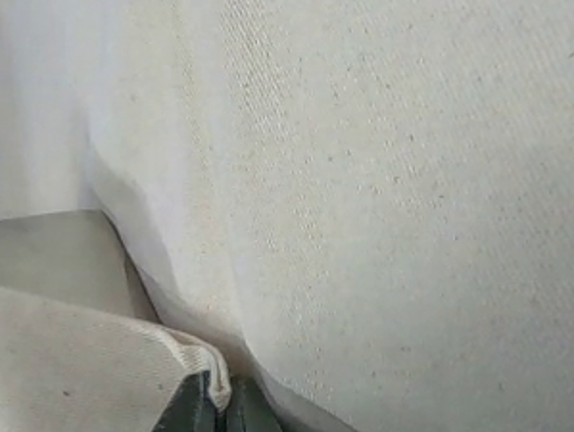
Question: The spot at pixel column 421, row 312 is how far from the camera (centimetres)? Round it.
Answer: 9 cm.

Question: The spot at pixel column 14, row 275 vs the spot at pixel column 381, row 358, which is nearer the lens?
Answer: The spot at pixel column 381, row 358.

Question: What margin of depth does the spot at pixel column 152, row 216 have over the spot at pixel column 25, row 417 (centimetres)? Round it.
Answer: 3 cm.

Question: farther from camera: the spot at pixel column 352, row 371 than the spot at pixel column 164, row 342?
Answer: No.

